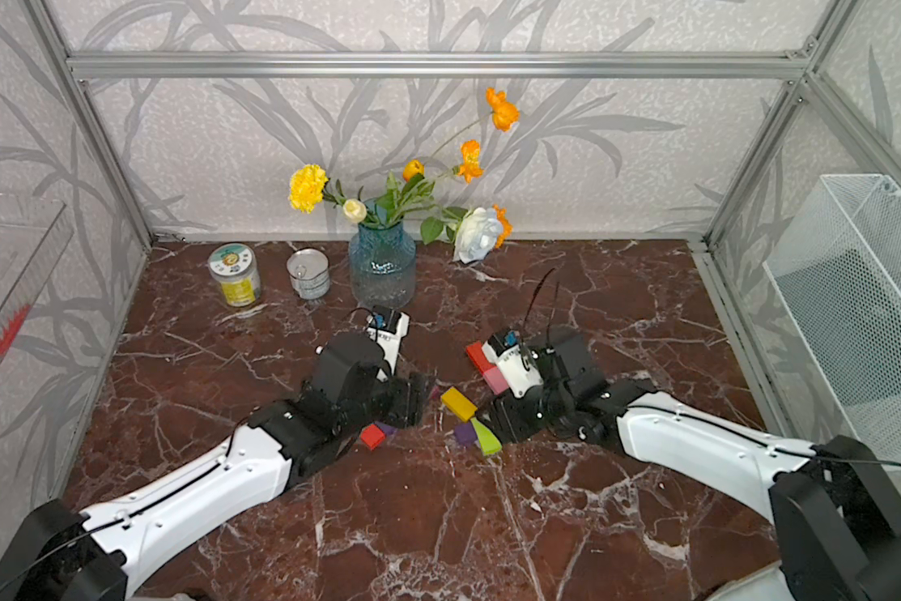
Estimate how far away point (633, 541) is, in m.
0.853
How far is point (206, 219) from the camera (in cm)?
123.6
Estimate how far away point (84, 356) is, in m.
1.052
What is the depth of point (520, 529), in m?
0.862
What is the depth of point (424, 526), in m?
0.866
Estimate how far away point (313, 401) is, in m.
0.636
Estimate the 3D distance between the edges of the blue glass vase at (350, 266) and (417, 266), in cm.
11.7
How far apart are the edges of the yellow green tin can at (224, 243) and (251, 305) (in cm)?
12.5
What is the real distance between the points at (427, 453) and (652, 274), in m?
0.588
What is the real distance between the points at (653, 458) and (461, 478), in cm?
36.5
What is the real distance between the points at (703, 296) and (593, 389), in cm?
56.5
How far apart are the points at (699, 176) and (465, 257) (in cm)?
59.1
